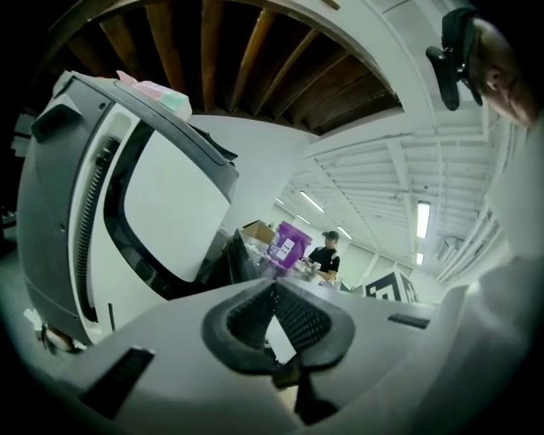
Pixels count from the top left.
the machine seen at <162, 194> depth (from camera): 0.204 meters
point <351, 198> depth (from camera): 2.989 meters
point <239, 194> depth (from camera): 1.521 meters
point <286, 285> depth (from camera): 0.091 meters
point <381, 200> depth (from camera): 2.270 meters
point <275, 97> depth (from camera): 1.049 meters
